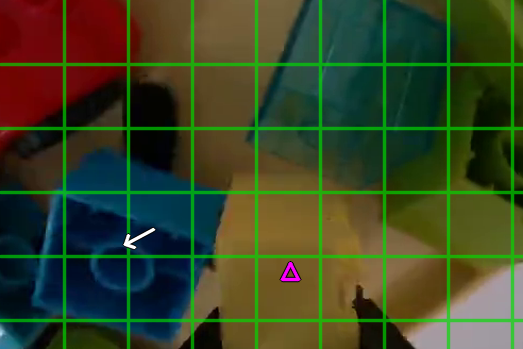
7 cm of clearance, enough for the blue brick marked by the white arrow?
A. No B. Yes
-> B
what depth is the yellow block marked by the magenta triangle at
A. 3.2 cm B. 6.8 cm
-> B
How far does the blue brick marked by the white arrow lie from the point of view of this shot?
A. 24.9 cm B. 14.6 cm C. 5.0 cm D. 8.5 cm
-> D
